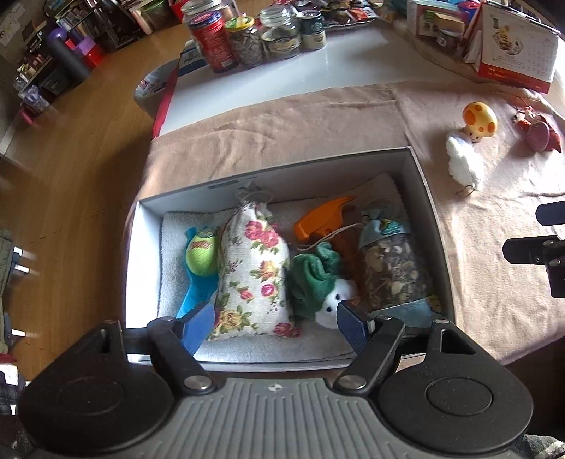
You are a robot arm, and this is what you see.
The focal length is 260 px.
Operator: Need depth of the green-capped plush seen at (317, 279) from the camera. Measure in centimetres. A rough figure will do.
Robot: 25 centimetres
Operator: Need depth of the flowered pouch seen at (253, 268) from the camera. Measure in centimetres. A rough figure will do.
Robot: 26 centimetres
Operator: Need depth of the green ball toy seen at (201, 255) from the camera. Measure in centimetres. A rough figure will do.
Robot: 29 centimetres
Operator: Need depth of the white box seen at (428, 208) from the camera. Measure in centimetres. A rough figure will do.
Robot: 22 centimetres
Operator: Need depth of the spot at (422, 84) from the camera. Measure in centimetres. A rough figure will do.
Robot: 41 centimetres
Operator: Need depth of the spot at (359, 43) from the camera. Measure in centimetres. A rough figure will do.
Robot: 50 centimetres
